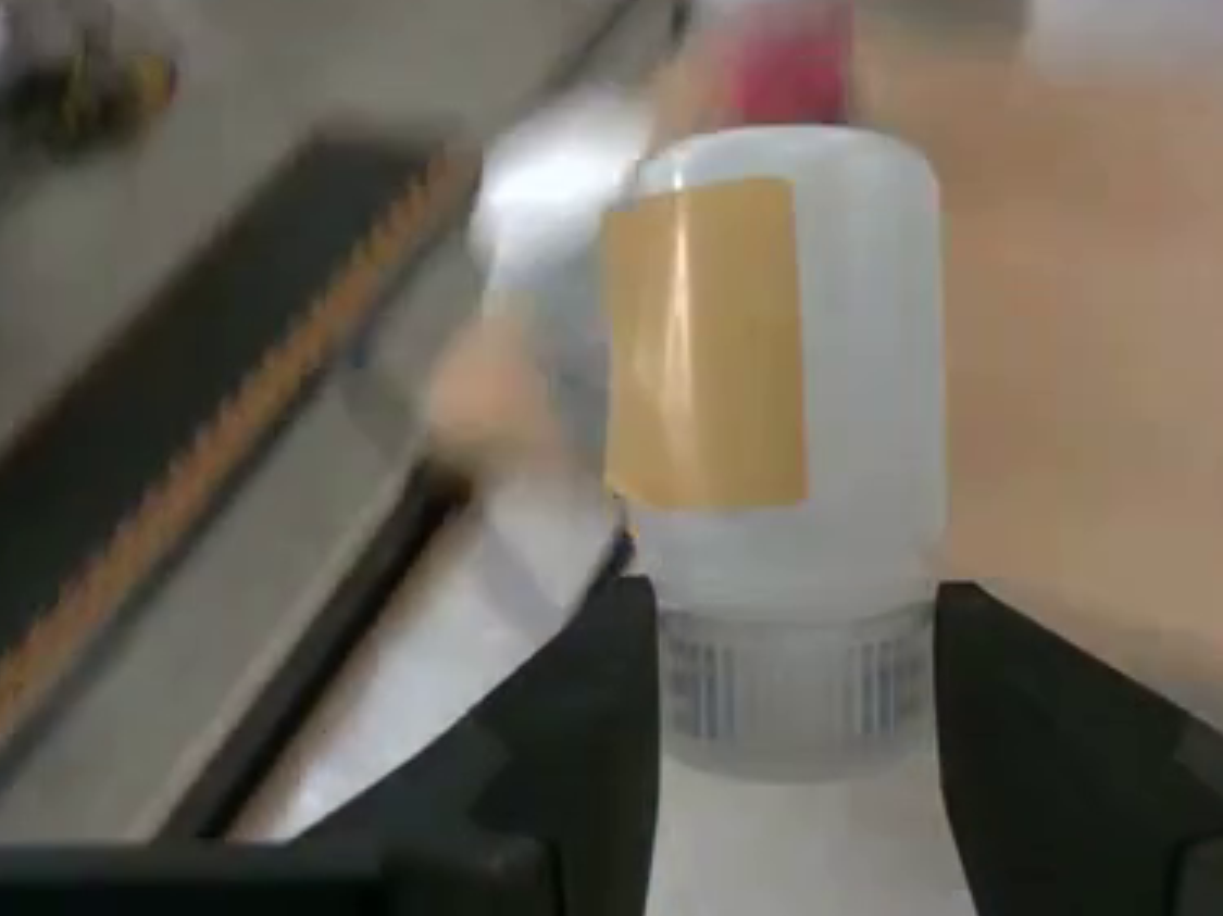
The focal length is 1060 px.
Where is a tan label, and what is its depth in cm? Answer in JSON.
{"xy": [758, 337], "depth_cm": 10.0}
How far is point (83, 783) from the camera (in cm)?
149.7
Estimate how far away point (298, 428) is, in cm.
182.1
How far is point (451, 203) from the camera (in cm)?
209.7
